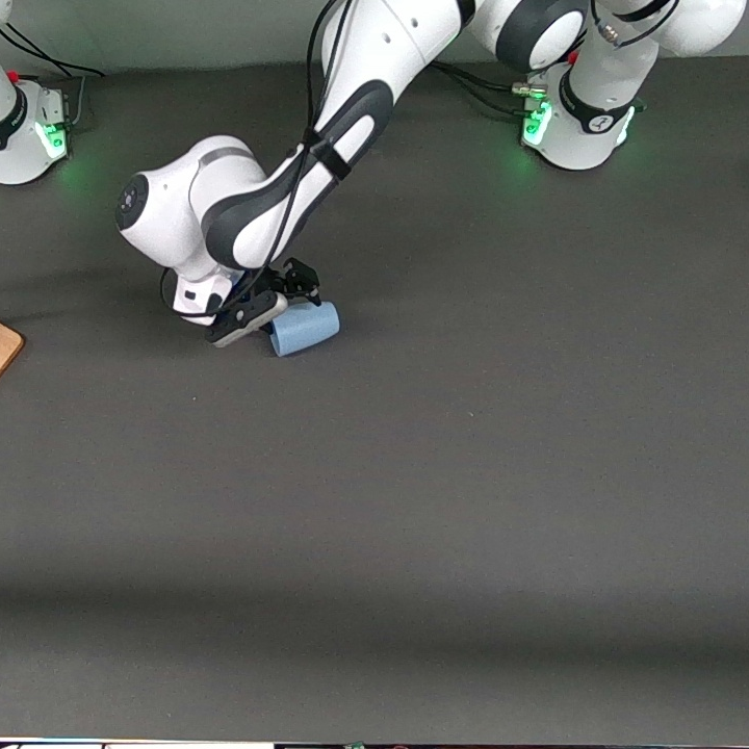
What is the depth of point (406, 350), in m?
1.12
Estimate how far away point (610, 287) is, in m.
1.14
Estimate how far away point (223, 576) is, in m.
1.01
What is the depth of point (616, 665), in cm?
93.8
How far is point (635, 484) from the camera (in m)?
1.02
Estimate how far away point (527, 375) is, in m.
1.09
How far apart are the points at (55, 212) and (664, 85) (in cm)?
116.5
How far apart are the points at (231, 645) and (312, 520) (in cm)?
21.3
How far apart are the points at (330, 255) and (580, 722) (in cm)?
79.7
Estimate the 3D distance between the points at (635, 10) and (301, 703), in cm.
102.7
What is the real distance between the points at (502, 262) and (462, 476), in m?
0.39
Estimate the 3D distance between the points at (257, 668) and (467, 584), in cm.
32.6
